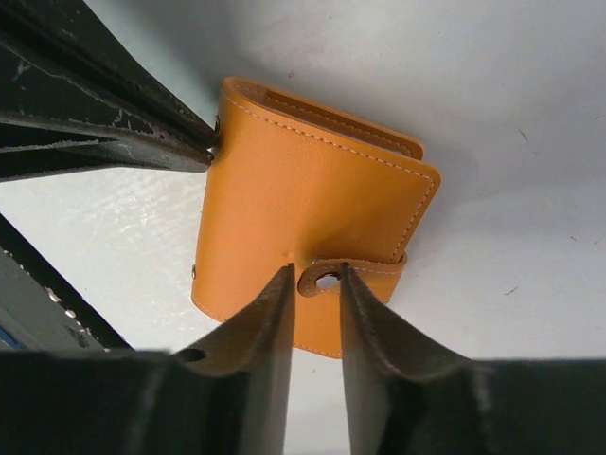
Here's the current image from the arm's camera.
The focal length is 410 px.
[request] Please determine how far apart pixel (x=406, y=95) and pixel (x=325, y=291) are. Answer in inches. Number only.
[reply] 3.0
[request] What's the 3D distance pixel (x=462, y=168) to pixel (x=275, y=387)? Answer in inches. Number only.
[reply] 4.2
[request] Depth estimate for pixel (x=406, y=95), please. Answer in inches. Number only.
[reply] 5.3
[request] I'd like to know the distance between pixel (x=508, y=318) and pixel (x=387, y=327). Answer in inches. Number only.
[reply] 4.7
